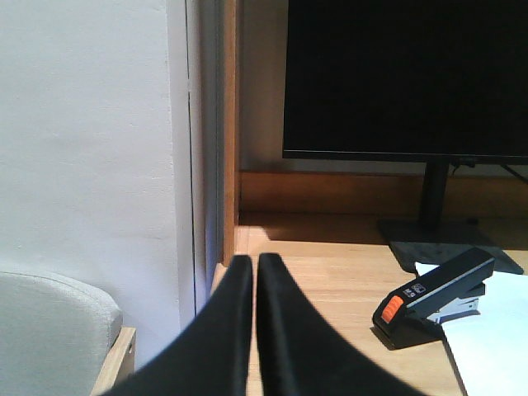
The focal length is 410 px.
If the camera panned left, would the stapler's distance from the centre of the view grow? Yes
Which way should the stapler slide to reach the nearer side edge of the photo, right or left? Right
